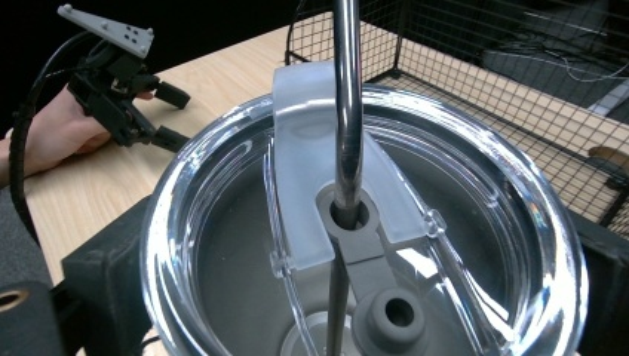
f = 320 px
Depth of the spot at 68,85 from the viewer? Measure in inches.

12.9

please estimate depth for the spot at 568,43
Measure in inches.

70.0

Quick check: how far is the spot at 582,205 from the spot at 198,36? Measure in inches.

49.1

